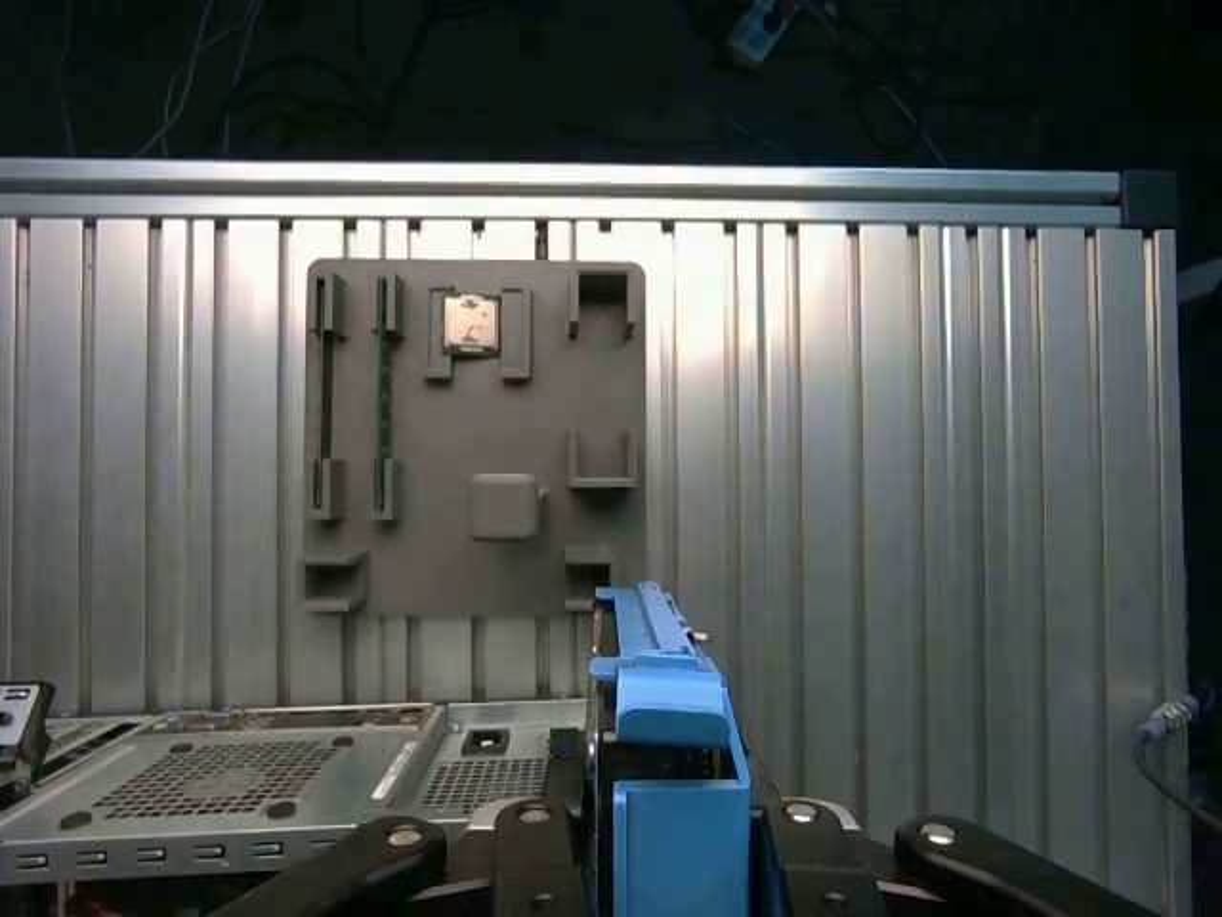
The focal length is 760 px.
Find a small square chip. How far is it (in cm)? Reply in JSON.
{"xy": [472, 321], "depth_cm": 45.5}
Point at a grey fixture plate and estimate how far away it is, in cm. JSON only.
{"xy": [480, 440], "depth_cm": 46.1}
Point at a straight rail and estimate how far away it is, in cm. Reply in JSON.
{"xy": [575, 186], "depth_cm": 48.0}
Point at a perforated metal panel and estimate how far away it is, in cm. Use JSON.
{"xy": [231, 774], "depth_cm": 34.4}
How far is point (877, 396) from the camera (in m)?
0.482
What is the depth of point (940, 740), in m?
0.477
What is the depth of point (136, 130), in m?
1.297
